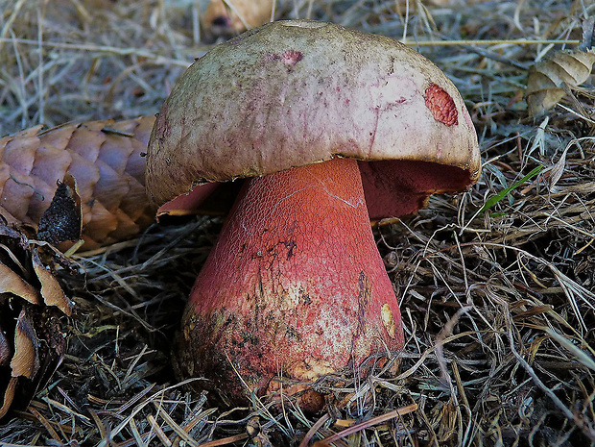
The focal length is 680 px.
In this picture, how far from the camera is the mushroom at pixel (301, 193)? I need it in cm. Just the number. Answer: 22.3
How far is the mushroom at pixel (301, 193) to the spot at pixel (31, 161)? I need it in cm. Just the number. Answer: 10.6
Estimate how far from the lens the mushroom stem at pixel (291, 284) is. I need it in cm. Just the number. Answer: 21.3
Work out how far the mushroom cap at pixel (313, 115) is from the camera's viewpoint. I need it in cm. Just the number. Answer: 18.7
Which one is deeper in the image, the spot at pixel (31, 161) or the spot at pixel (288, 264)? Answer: spot at pixel (31, 161)
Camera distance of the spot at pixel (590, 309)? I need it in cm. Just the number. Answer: 22.1
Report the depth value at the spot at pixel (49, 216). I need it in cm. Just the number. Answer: 24.1
